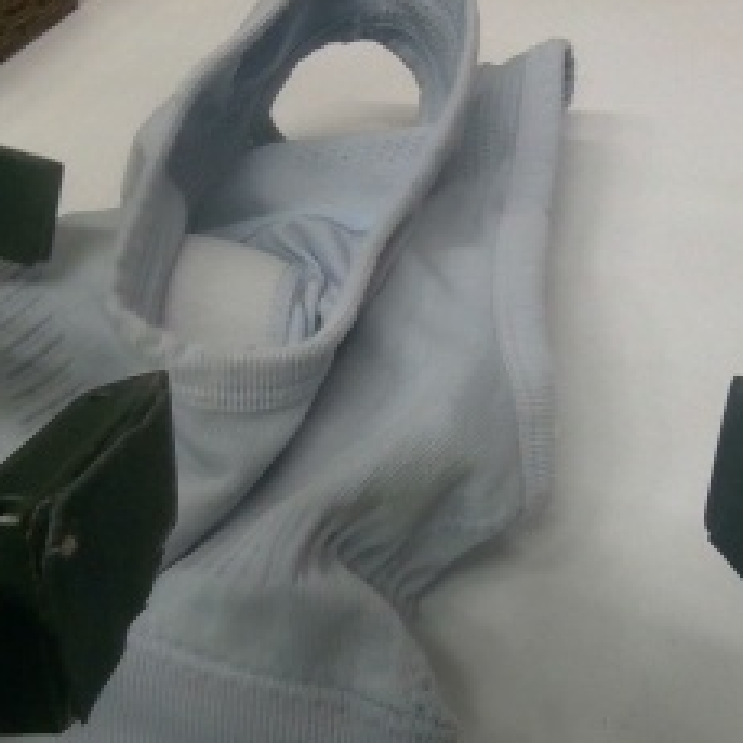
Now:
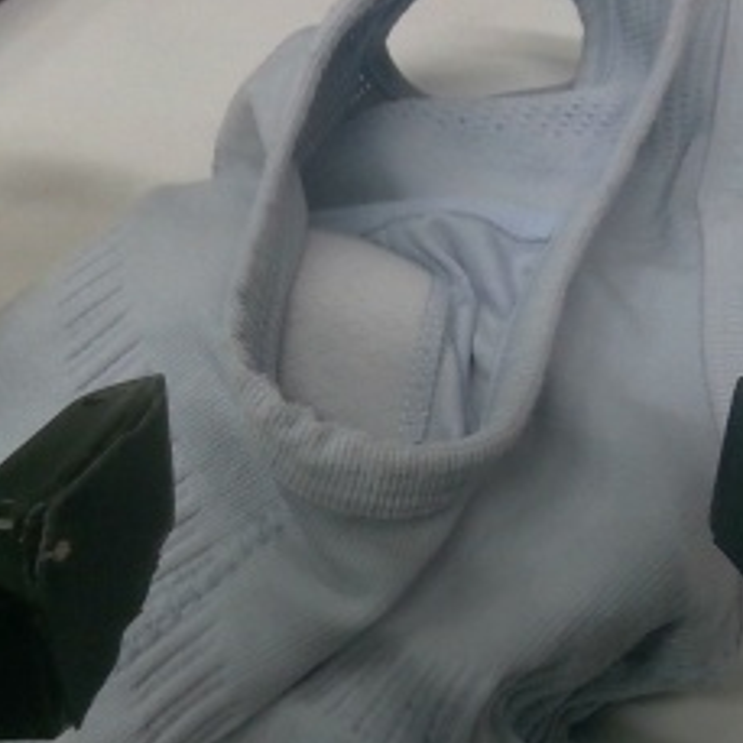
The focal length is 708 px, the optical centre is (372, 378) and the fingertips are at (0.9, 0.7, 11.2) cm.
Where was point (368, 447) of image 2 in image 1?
[217, 352]
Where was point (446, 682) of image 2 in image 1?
[285, 526]
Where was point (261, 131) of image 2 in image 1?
[144, 158]
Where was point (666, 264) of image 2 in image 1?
[474, 245]
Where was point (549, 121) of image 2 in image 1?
[384, 151]
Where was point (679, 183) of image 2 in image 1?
[489, 192]
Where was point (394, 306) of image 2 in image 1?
[254, 279]
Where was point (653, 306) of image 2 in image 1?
[460, 274]
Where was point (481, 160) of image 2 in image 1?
[330, 181]
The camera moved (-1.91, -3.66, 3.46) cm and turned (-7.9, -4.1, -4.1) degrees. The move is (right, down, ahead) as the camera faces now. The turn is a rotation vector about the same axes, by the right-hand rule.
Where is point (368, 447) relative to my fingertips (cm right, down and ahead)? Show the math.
Same point in image 1: (217, 352)
Lens distortion: small
Without the rotation = (217, 352) rotated by (7.9, 4.1, 4.1) degrees = (273, 245)
Disparity in y = 245 - 447 = -202 px
Pixels from centre = 245 - 378 = -133 px
Depth = (focal length * move down - pixels from centre * move ahead) / disparity = (708 * (-3.66) - (-133) * 3.46) / (-202) = (-2591.28 - (-460.18)) / (-202) = -2131.1 / (-202) = 10.5 cm
Right of the camera = (x - centre x) * depth / focal length = (368 - 372) * 10.5 / 708 = -0.1 cm
Down from the camera = (y - centre y) * depth / focal length = (447 - 378) * 10.5 / 708 = 1.0 cm
Offset = (right, down, depth) - fingertips = (-0.1, 1.0, 10.5) - (0.9, 0.7, 11.2) = (-1.0, 0.3, -0.7) cm
Would the fingertips close on that exact spot? yes
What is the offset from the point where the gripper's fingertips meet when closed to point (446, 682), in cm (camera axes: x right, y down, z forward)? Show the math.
Same point in image 1: (285, 526)
Lens distortion: small
Without the rotation = (285, 526) rotated by (7.9, 4.1, 4.1) degrees = (331, 421)
Disparity in y = 421 - 682 = -261 px
Pixels from centre = 421 - 378 = 43 px
Depth = (focal length * move down - pixels from centre * move ahead) / disparity = (708 * (-3.66) - 43 * 3.46) / (-261) = (-2591.28 - 148.78) / (-261) = -2740.06 / (-261) = 10.5 cm
Right of the camera = (x - centre x) * depth / focal length = (446 - 372) * 10.5 / 708 = 1.1 cm
Down from the camera = (y - centre y) * depth / focal length = (682 - 378) * 10.5 / 708 = 4.5 cm
Offset = (right, down, depth) - fingertips = (1.1, 4.5, 10.5) - (0.9, 0.7, 11.2) = (0.2, 3.8, -0.7) cm
Would the fingertips close on that exact spot? no
